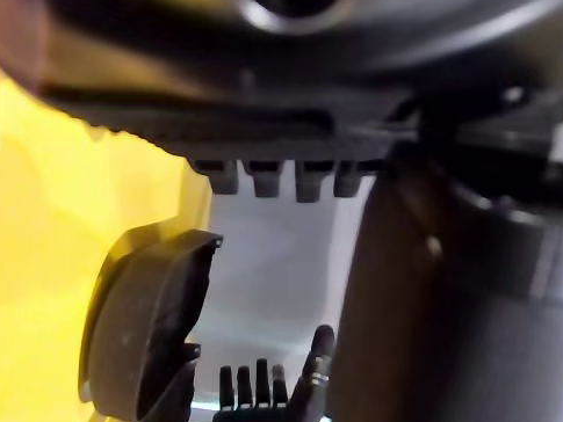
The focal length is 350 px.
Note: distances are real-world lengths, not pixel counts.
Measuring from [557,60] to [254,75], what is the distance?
0.043 m

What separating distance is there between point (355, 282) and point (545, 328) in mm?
31

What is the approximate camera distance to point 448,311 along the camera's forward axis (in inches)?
1.85

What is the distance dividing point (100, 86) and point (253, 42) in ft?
0.077

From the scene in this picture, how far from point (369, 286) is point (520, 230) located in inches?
1.03

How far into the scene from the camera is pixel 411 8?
0.043 metres

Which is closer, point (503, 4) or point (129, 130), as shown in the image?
point (503, 4)

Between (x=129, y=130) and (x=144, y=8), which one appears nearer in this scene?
(x=144, y=8)

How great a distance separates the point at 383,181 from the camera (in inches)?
2.35

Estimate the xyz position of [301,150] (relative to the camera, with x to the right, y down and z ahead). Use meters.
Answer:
(0.004, -0.012, 0.070)

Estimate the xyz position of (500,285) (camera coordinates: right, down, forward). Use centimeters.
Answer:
(2.8, 1.0, 4.4)

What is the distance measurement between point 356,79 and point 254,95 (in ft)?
0.048

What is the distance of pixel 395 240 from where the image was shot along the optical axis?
5.5 centimetres

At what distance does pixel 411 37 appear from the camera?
4.4 cm

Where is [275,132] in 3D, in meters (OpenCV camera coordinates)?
(-0.001, -0.014, 0.061)

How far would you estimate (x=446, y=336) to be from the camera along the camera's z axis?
0.156ft

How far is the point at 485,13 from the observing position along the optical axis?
4.2 cm

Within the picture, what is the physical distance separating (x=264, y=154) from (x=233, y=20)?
0.033 metres

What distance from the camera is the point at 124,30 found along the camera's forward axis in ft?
0.149

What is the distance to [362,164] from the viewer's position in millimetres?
87
